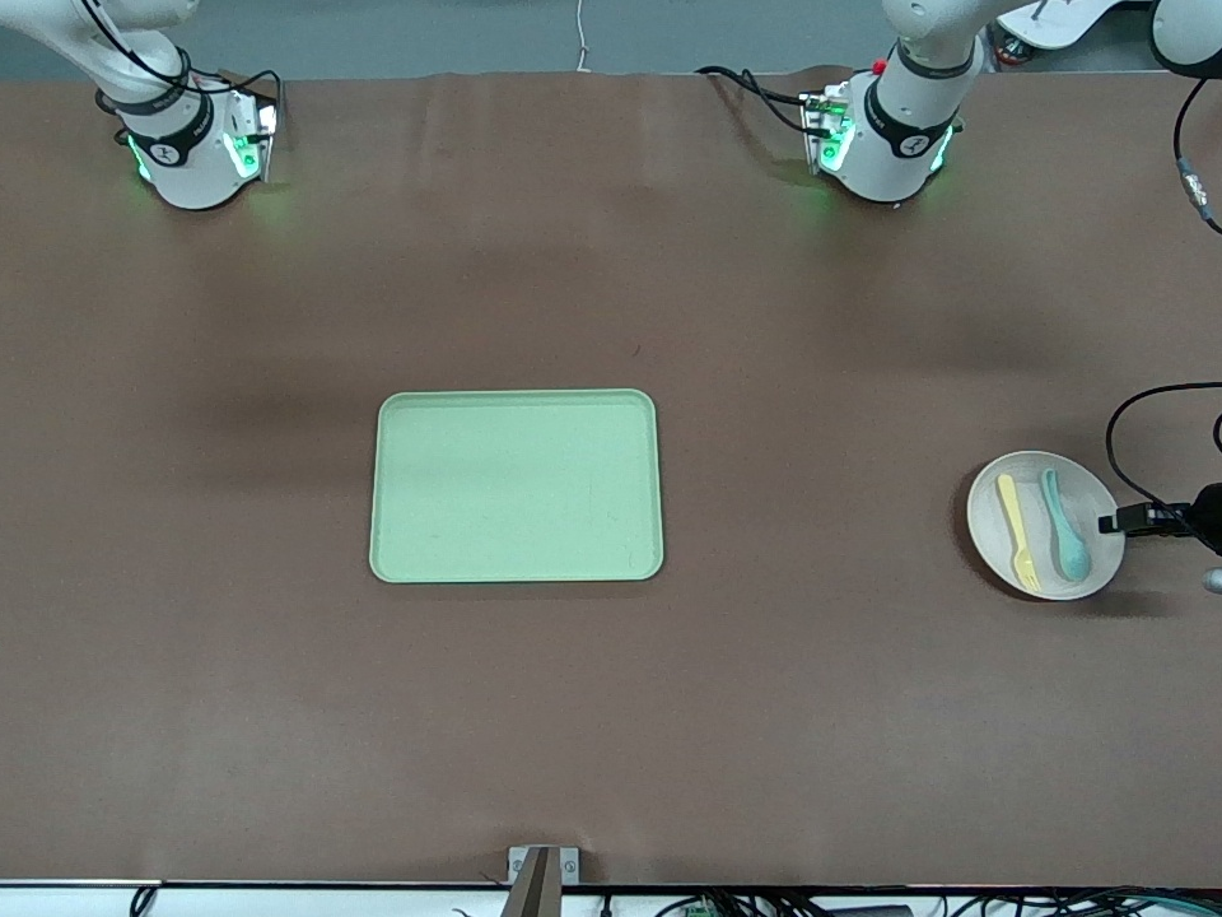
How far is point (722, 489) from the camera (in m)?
1.126
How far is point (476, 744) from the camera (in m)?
1.018
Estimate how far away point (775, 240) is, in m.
1.264
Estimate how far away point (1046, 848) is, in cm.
96.3
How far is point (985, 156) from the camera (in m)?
1.318
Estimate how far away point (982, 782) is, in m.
0.992
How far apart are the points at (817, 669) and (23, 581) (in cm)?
102.9
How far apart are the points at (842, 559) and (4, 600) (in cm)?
108.9
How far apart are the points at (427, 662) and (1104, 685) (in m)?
0.833
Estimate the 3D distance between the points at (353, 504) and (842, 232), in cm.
82.6
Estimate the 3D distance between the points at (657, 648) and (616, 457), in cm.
25.9
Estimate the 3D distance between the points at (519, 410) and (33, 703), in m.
0.718
